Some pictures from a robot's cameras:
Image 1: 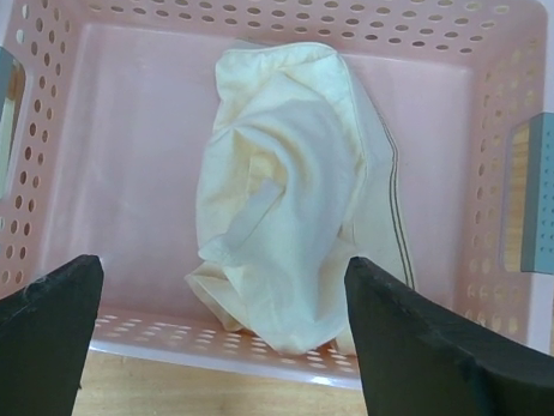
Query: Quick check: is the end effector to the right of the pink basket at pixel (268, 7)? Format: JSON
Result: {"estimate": false}
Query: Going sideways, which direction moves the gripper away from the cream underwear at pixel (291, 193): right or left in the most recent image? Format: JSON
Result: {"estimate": "left"}
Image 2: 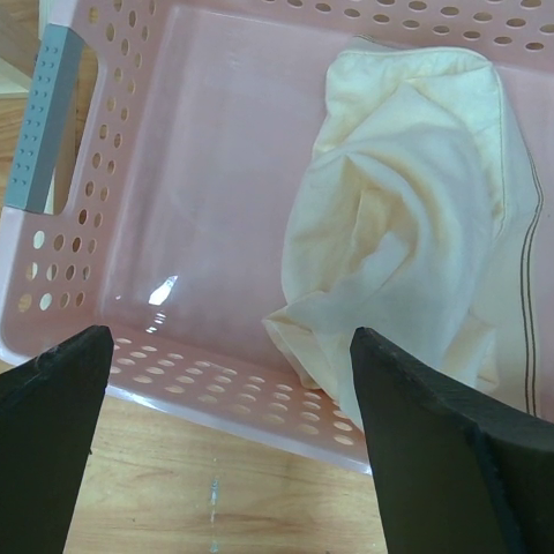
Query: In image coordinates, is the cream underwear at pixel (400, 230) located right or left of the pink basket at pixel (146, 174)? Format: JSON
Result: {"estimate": "right"}
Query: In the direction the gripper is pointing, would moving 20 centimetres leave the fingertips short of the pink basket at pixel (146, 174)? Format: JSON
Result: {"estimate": false}
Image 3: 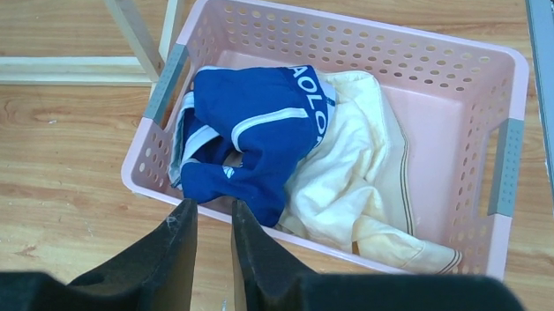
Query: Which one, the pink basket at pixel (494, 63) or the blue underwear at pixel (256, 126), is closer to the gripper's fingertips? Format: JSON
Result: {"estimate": "blue underwear"}
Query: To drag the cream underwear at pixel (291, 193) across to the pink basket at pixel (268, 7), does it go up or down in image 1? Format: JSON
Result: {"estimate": "up"}
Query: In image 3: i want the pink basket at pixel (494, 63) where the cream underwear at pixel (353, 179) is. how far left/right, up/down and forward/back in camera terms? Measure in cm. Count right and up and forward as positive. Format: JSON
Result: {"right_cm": -11.9, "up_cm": -10.0, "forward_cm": 0.9}
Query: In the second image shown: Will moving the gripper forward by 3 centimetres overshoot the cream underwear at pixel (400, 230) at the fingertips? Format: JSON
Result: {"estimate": false}
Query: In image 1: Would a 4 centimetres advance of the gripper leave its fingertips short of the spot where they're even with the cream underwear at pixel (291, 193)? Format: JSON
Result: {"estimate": true}
